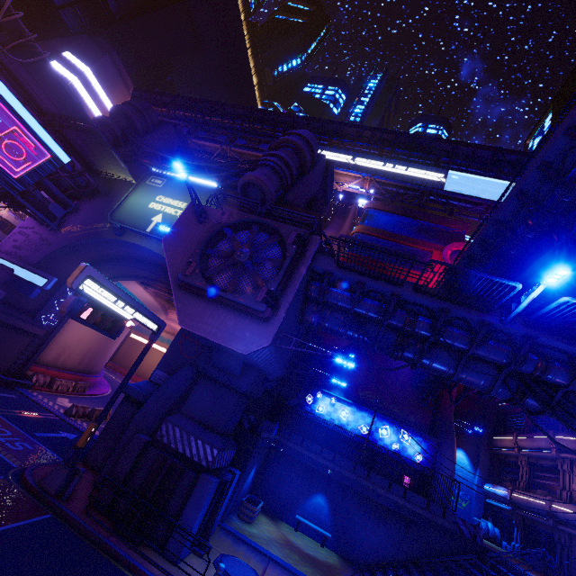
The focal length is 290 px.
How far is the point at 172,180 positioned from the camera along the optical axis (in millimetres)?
22859

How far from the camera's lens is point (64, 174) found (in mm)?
21531

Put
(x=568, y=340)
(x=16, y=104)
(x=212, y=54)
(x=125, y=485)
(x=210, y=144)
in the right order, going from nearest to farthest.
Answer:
(x=568, y=340)
(x=125, y=485)
(x=16, y=104)
(x=210, y=144)
(x=212, y=54)

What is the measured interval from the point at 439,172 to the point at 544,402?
36.4 m

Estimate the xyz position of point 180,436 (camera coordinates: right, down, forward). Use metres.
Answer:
(-4.64, 6.42, 12.42)

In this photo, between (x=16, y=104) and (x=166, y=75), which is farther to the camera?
(x=166, y=75)

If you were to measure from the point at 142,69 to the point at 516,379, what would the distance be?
298 ft

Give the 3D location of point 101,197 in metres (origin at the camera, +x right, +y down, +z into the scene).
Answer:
(-15.41, -7.46, 23.77)

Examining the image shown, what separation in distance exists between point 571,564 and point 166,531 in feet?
84.8

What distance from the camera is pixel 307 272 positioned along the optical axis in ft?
42.9

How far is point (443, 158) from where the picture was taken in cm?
4072

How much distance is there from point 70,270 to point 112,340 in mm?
12895

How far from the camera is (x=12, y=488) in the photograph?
10.2 meters

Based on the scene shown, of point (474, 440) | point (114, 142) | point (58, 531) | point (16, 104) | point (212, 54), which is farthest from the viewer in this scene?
point (212, 54)

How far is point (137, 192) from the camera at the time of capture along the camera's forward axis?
22656 mm

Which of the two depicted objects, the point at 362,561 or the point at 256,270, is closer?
the point at 256,270

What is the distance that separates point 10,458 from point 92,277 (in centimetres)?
925

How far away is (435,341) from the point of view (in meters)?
12.5

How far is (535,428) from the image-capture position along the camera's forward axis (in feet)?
86.6

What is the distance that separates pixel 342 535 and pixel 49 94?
3226cm

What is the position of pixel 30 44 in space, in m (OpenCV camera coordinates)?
(-12.40, -11.71, 13.85)

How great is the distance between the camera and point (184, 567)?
10141 millimetres

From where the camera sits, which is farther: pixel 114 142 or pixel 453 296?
pixel 114 142
